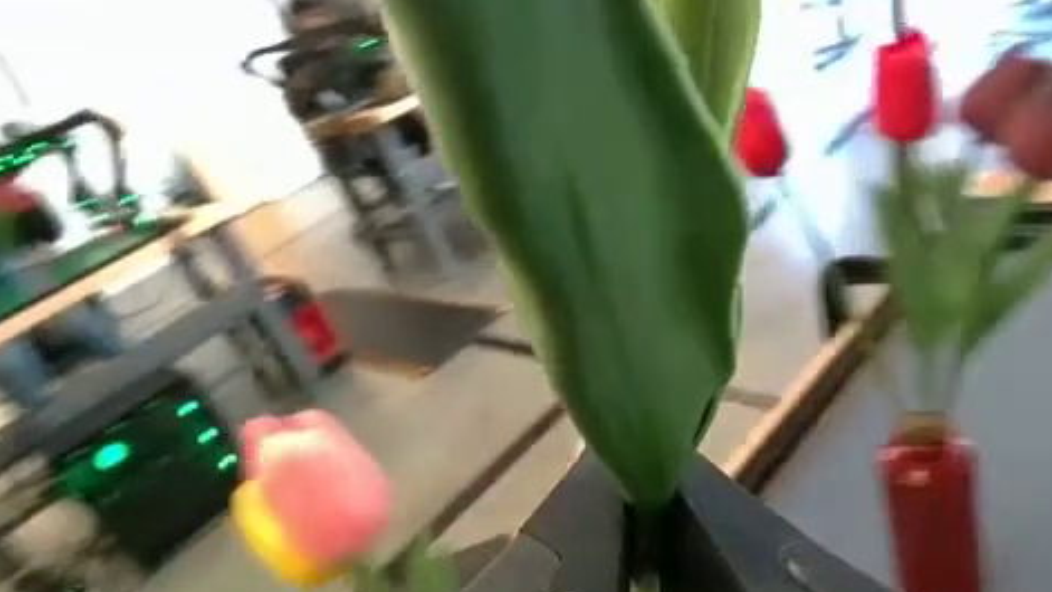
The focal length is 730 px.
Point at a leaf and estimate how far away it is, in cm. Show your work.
Location: (575, 130)
Opposite edges: (490, 234), (715, 125)
Apparent size = √((715 - 490)² + (234 - 125)²) = 250 px
Real size ≈ 2.6 cm
Depth = focal length · real size / apparent size = 730 · 2.6 / 250 = 7.6 cm
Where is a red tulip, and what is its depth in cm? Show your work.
Location: (907, 97)
Opposite edges: (905, 34), (905, 141)
Apparent size = 141 - 34 = 107 px
Real size ≈ 4.5 cm
Depth = focal length · real size / apparent size = 730 · 4.5 / 107 = 30.7 cm
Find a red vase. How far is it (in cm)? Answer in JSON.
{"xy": [928, 465], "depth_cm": 40.1}
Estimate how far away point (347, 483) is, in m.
0.223
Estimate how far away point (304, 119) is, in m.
3.373
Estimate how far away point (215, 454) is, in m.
2.347
